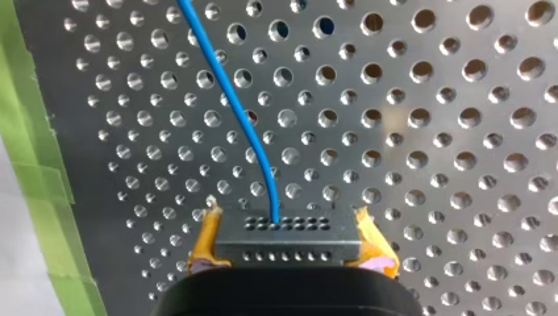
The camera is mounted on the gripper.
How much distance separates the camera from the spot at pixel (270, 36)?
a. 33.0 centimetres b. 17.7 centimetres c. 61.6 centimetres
b. 17.7 centimetres
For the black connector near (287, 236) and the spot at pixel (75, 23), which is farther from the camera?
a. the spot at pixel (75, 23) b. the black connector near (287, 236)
a. the spot at pixel (75, 23)
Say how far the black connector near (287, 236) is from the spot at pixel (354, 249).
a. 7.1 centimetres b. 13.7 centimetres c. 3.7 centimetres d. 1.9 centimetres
d. 1.9 centimetres
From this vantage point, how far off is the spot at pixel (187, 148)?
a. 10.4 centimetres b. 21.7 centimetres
b. 21.7 centimetres
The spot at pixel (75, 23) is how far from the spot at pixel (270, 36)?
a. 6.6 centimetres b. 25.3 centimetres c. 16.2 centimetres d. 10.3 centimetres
d. 10.3 centimetres
